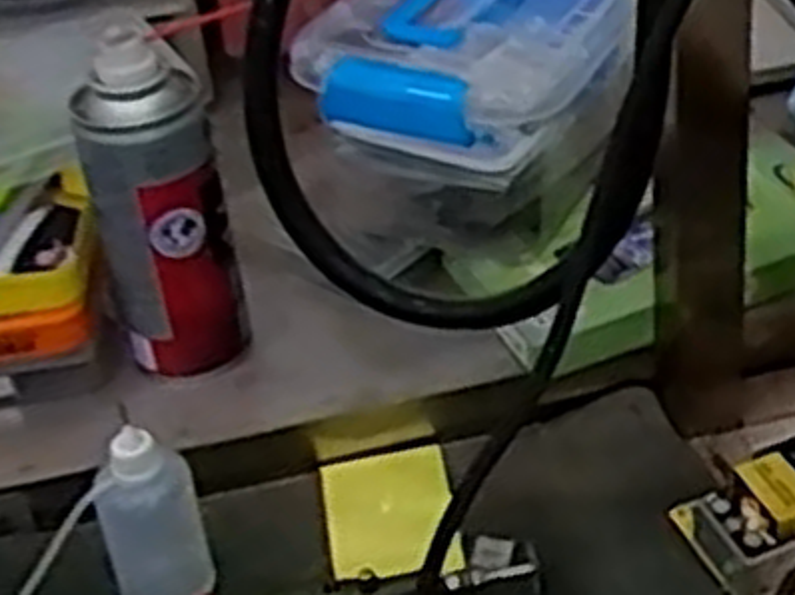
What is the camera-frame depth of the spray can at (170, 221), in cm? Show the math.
Opposite edges: (116, 26), (202, 373)
Physical size across the line of sight ≈ 15.1 cm
Apparent size = √((202 − 116)² + (373 − 26)²) = 357 px
Focal length ≈ 1390 px
Depth = focal length × physical size / apparent size = 1390 × 15.1 / 357 = 58.8 cm
